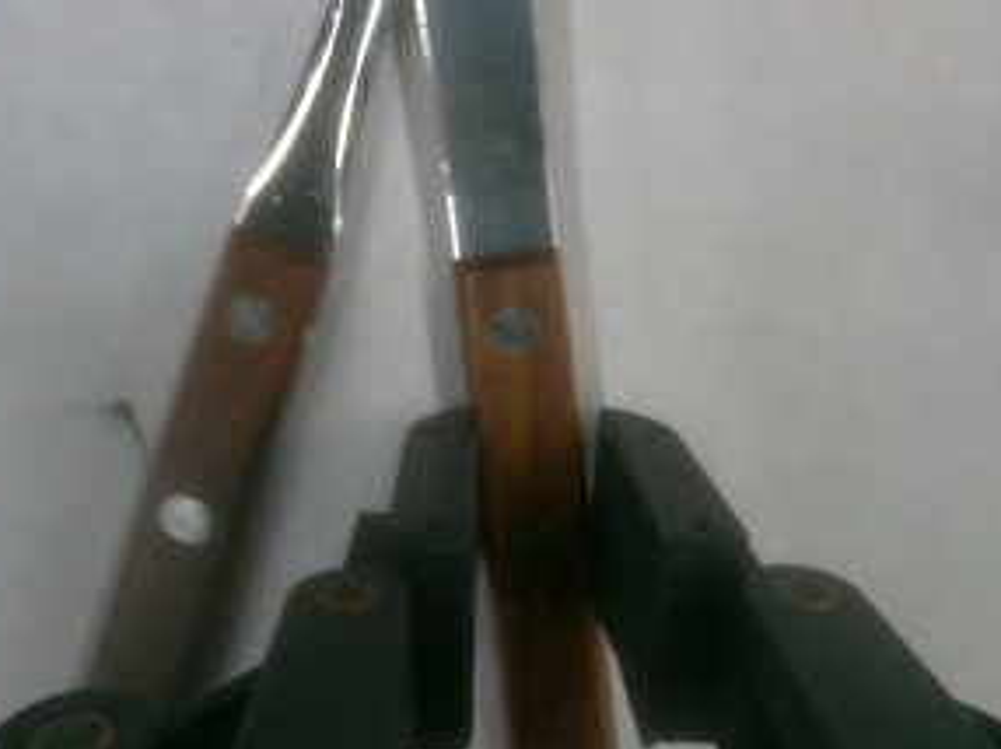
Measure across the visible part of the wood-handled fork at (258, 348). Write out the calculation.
Real size ≈ 1.3 cm
Endpoints: (198, 329), (294, 360)
Size in the image = sqrt((294 - 198)^2 + (360 - 329)^2) = 101 px
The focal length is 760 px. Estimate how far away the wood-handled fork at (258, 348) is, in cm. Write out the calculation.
Depth = focal length * real size / size in the image = 760 * 1.3 / 101 = 9.8 cm
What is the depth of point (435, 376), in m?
0.109
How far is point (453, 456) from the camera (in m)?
0.083
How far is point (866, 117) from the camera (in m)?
0.108
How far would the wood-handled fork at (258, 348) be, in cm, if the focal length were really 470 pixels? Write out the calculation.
Depth = focal length * real size / size in the image = 470 * 1.3 / 101 = 6.0 cm
